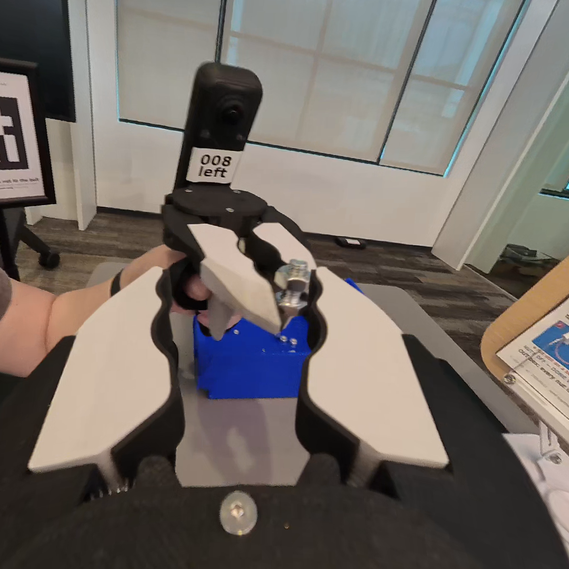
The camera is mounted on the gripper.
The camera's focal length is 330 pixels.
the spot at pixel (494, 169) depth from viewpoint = 3.07 meters
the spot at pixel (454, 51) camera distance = 2.78 meters
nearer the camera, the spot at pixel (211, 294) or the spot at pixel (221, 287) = the spot at pixel (221, 287)
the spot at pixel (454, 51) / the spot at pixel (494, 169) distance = 1.01 meters
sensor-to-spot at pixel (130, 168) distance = 2.54 meters
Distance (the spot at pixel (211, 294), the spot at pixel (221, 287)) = 0.03 meters
